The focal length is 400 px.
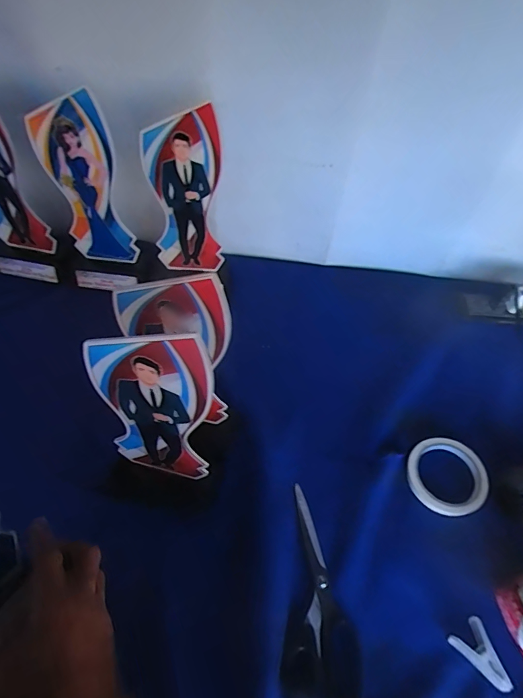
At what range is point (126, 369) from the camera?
313 mm

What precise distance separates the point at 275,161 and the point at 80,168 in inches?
10.54

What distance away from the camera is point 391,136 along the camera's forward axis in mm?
572

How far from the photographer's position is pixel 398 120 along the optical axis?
0.555 meters

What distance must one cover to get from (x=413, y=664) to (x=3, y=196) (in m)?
0.754

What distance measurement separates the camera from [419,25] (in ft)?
1.518

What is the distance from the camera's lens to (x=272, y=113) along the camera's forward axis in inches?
20.87

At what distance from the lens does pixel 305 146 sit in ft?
1.898

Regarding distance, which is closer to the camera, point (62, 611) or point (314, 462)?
point (62, 611)

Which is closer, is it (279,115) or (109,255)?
(279,115)

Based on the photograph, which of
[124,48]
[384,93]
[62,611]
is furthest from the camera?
[384,93]

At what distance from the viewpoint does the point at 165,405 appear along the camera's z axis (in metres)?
0.342

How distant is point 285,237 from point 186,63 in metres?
0.293

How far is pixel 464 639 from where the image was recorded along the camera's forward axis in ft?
1.389

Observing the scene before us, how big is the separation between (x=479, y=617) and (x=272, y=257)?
0.594 metres

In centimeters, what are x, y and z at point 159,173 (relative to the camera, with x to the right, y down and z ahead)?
(-13.2, -22.9, 52.6)

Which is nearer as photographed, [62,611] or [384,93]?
[62,611]

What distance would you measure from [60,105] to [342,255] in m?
0.479

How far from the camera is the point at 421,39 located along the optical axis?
475mm

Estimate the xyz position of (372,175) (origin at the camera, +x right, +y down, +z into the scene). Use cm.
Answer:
(17.1, -26.8, 62.6)

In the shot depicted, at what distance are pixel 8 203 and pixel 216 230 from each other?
0.301m

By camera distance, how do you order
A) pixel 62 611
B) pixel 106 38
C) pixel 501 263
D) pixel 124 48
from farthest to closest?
pixel 501 263 → pixel 124 48 → pixel 106 38 → pixel 62 611

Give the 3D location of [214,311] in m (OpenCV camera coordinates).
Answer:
(-0.038, -0.031, 0.333)
